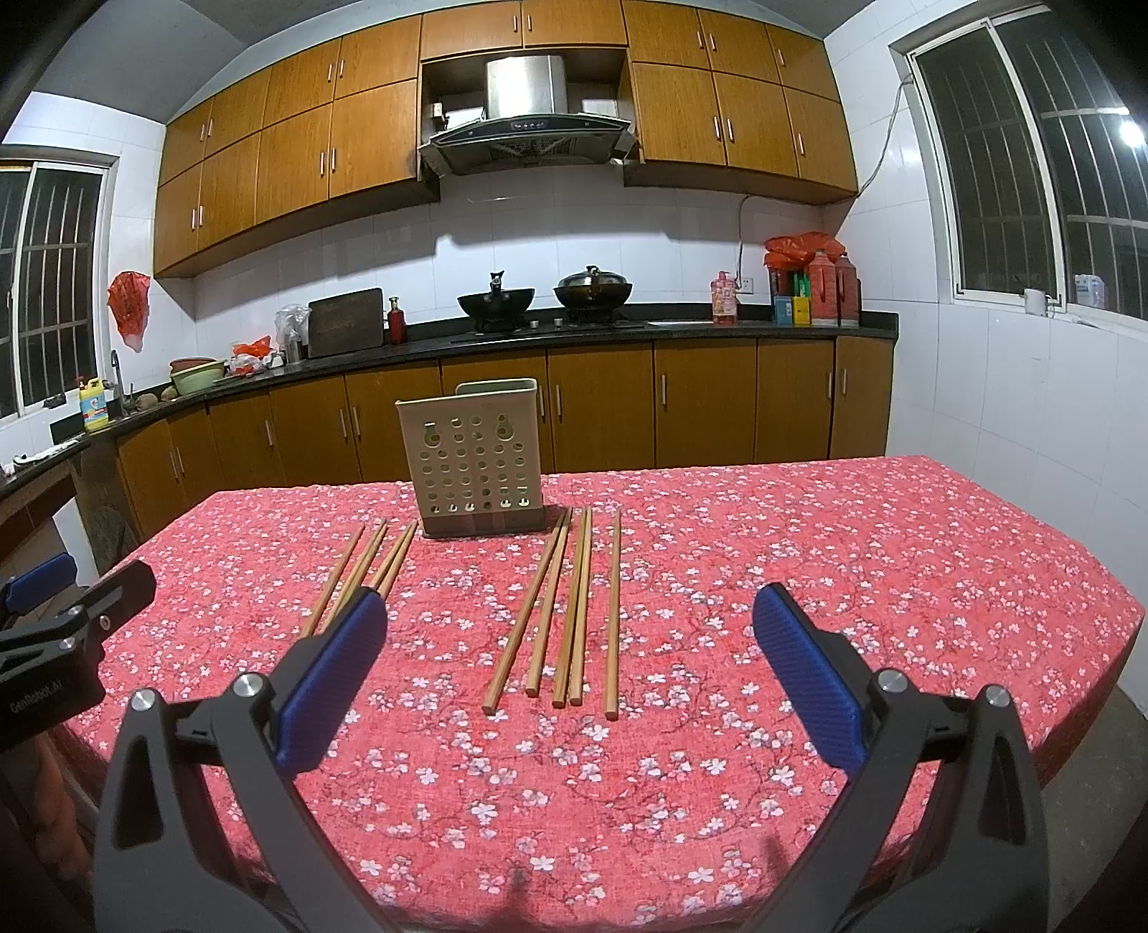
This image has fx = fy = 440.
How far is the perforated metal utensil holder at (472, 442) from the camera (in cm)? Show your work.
Real size ≈ 12.9 cm
Edge pixels: (408, 464), (538, 453)
Apparent size = √((538 - 408)² + (464 - 453)²) = 130 px
Distance from the camera = focal length · real size / apparent size = 440 · 12.9 / 130 = 43.7 cm
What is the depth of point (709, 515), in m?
0.452
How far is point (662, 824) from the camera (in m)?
0.152
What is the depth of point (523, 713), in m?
0.225
